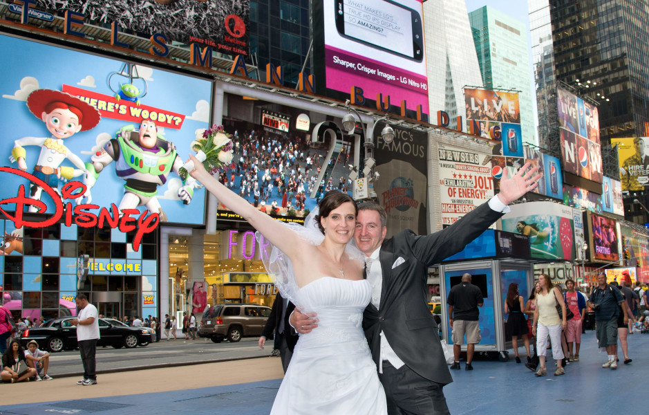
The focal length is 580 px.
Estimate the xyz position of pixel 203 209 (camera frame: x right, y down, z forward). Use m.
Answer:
(-6.94, 0.14, 33.06)

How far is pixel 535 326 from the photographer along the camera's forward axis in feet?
35.2

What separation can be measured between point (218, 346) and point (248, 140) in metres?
15.0

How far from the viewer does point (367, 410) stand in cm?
341

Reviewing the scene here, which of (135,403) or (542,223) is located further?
(542,223)

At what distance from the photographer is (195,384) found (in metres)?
10.3

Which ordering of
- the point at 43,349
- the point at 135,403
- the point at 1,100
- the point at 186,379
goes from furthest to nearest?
1. the point at 1,100
2. the point at 43,349
3. the point at 186,379
4. the point at 135,403

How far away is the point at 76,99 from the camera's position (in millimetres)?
28031

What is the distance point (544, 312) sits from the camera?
1042cm

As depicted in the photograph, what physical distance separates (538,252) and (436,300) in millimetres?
24873

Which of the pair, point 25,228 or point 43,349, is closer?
point 43,349

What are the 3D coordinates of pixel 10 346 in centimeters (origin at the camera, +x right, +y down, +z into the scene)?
(-670, 296, 1230)

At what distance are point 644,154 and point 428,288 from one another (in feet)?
101

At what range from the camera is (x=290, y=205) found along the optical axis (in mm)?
36219

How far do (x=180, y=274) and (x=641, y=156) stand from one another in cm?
5654

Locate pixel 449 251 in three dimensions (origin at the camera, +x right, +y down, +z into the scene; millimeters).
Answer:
(792, 278, 3650)

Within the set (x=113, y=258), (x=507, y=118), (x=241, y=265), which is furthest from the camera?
(x=507, y=118)

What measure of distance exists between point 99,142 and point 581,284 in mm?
40580

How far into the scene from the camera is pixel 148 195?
3078 cm

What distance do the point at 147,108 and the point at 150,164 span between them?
2942 millimetres

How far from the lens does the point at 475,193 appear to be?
155ft

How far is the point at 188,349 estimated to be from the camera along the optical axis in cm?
2147
